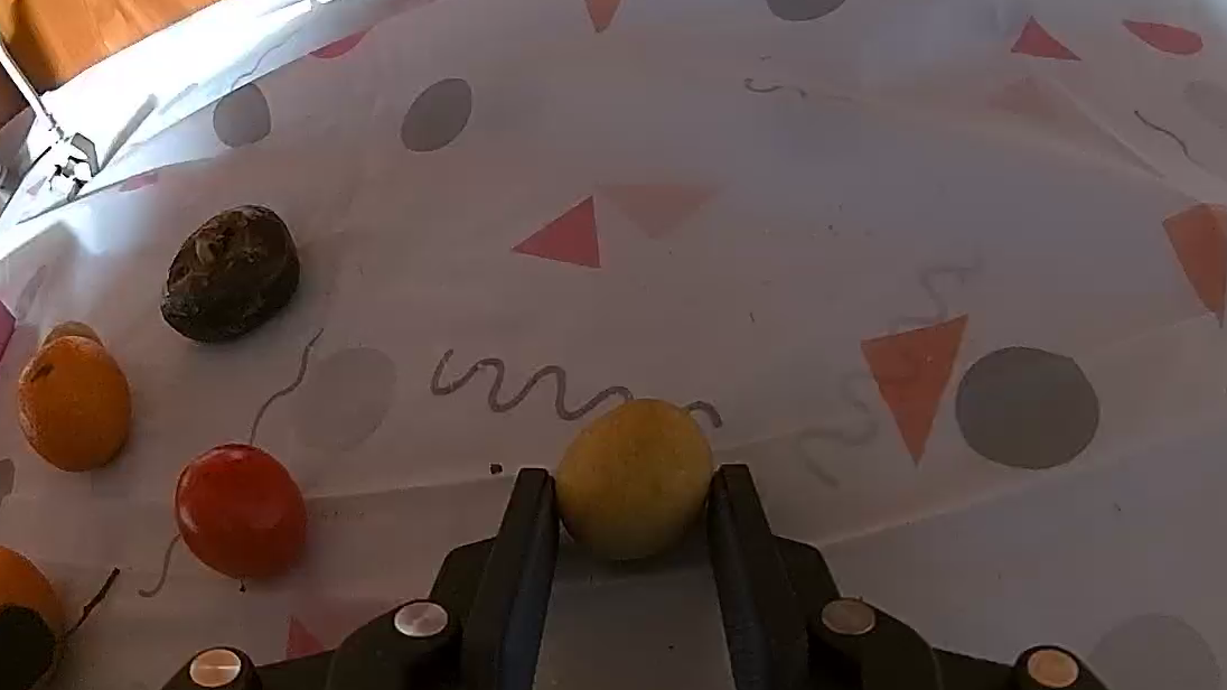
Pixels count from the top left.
If the robot was trying to centre the tomato at x=239, y=504, did its aim overshoot to the right?
yes

Excluding the object nearer the right edge of the view, which one remains, the small yellow round fruit at x=636, y=469 or the tomato at x=239, y=504?
the tomato

Is the horizontal gap from the cloth at x=1090, y=267 to the left edge bigger than half the image width?
yes

Ignoring the half of the frame that the dark fruit at x=232, y=277 is missing from, which half remains to look at, left or right?
left

Does the small yellow round fruit at x=636, y=469 fall short of being as close to the camera as the dark fruit at x=232, y=277?
no

To make 'the tomato at x=239, y=504 is ___ the camera than the dark fruit at x=232, y=277' false, which would you put in the blank, closer to or farther from?
farther from

